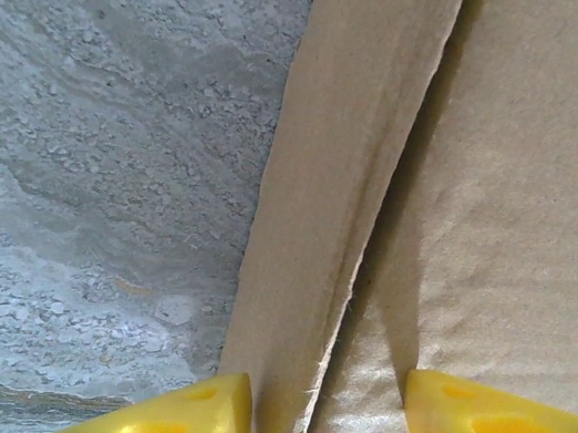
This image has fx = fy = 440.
What depth does the camera see the spot at pixel (x=11, y=43) at in millimetres?

90 mm

Tell which is farther away: the spot at pixel (x=83, y=370) or the spot at pixel (x=297, y=288).

the spot at pixel (x=83, y=370)

How far would I have to move to get from the spot at pixel (x=11, y=43) to the spot at pixel (x=104, y=290) in a straight line in millimetres?

60 mm

How much distance lies between the spot at pixel (x=14, y=229) and the spot at pixel (x=83, y=370), point to point in millimetres?

45 mm

What's the distance to the spot at pixel (x=497, y=167) from the camera position in millimetres?

83 mm

Need the closer of the spot at pixel (x=104, y=290) and the spot at pixel (x=411, y=280) to the camera.

the spot at pixel (x=411, y=280)

Is the spot at pixel (x=14, y=229) out past 200 mm from the camera?

no

What is the true 3D distance from the spot at pixel (x=297, y=288) to the spot at pixel (x=411, y=280) in millimetres?

23 mm

